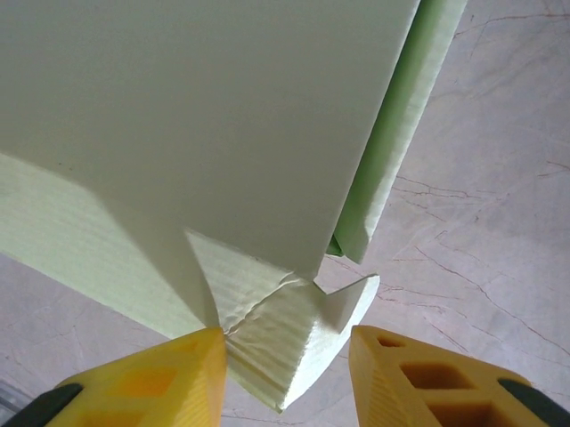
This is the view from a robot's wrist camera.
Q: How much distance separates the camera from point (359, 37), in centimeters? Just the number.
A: 7.5
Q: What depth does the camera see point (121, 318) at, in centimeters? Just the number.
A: 19.8
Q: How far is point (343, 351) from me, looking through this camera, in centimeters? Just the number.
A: 15.8
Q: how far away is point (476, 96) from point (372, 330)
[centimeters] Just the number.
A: 9.0
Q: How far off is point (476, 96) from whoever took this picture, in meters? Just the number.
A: 0.120
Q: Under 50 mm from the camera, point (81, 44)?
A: no
